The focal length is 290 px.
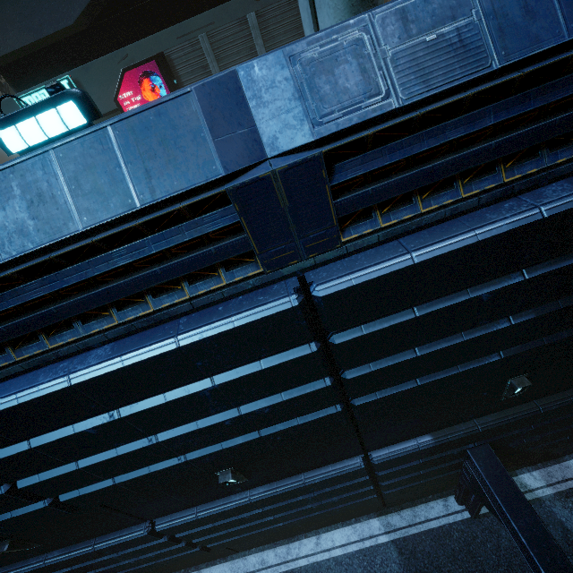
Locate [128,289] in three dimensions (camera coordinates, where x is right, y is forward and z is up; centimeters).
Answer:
(-189, 342, -4)

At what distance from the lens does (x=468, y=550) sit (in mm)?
9586

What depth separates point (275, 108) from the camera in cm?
294

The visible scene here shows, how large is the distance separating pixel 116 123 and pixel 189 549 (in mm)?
11836

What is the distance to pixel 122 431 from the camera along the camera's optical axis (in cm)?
445

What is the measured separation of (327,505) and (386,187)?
31.0 feet

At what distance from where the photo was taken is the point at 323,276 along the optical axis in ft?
11.5

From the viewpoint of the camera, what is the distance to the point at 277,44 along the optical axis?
10.9 m

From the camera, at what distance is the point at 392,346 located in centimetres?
425

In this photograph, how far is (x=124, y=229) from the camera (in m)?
3.11

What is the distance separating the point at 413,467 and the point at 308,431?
4.40m

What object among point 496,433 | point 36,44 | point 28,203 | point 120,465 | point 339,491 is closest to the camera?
point 28,203

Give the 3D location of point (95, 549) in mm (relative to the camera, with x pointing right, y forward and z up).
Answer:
(-5121, 7676, -7040)

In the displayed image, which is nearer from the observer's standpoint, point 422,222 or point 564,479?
point 422,222

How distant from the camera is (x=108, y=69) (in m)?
10.5

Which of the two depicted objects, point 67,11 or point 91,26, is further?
point 91,26

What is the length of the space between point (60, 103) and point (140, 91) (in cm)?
965

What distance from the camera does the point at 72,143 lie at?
294 cm

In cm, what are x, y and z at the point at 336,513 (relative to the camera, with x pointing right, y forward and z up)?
(163, 938, -743)

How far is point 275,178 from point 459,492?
39.4ft

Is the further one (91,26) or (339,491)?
(91,26)

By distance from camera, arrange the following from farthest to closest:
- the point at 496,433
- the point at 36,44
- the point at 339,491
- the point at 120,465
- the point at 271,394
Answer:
the point at 36,44 → the point at 339,491 → the point at 496,433 → the point at 120,465 → the point at 271,394

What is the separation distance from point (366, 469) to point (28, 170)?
8.76m
